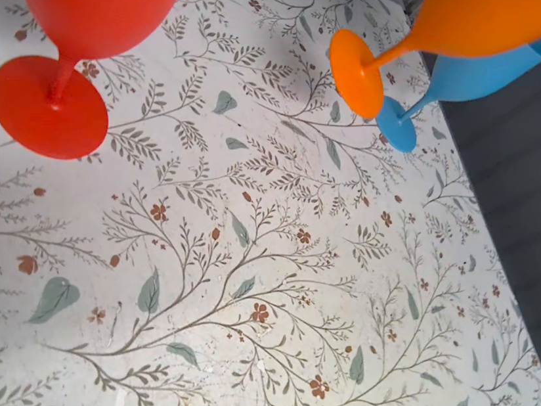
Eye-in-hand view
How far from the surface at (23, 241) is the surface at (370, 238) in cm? 32
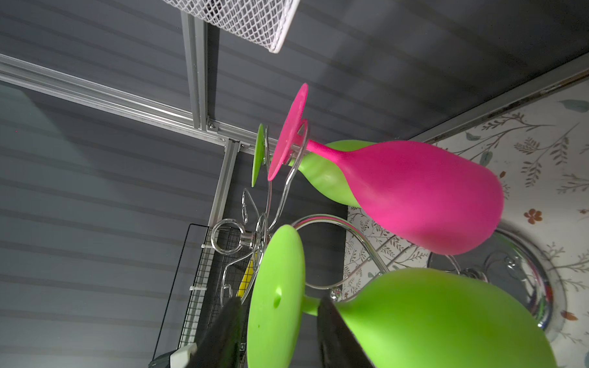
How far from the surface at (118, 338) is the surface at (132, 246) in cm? 18
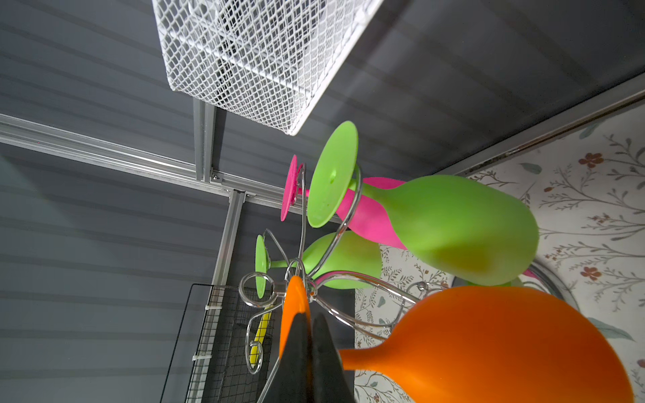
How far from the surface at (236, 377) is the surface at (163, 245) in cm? 32
